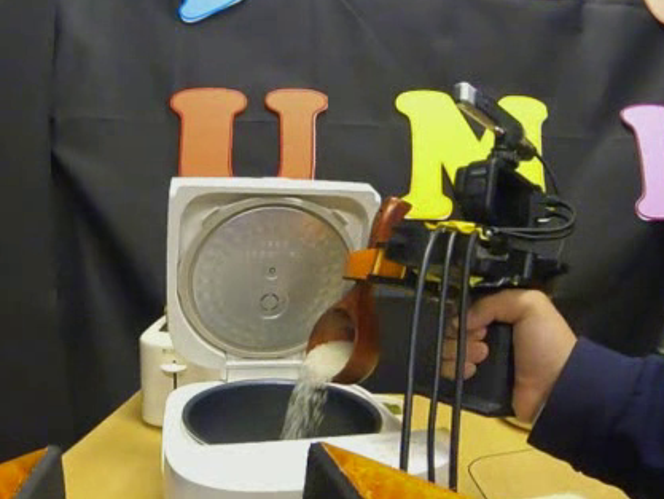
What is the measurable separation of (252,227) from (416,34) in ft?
2.240

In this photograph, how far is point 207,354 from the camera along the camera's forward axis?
519 mm

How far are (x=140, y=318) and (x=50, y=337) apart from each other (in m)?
0.186

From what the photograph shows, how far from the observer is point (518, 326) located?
33.4 centimetres

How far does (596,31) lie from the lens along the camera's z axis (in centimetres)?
92.5

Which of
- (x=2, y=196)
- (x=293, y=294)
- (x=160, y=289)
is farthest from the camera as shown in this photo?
(x=160, y=289)

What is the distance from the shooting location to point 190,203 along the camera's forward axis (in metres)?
0.465

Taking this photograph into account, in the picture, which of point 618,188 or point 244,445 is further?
point 618,188

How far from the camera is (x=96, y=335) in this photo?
0.913m

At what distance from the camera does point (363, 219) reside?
0.528 meters

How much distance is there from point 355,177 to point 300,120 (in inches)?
6.27

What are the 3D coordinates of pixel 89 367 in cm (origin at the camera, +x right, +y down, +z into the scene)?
(-47.3, 27.8, 91.1)

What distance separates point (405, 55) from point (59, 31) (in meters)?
0.715

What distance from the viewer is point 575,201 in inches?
37.43

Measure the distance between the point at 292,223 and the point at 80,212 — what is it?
59.0 centimetres

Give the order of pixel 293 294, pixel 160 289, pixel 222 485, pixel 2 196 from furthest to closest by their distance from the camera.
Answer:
pixel 160 289
pixel 2 196
pixel 293 294
pixel 222 485

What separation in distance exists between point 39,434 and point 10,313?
29.6 cm

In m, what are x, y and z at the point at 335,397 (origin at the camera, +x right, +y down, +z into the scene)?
(0.009, 0.174, 0.512)

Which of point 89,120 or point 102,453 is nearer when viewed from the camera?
point 102,453

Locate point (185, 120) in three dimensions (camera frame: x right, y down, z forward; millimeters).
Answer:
(-269, -279, 903)

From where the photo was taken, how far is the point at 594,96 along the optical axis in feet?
3.099

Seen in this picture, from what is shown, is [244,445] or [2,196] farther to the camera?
[2,196]

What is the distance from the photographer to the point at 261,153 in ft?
3.013
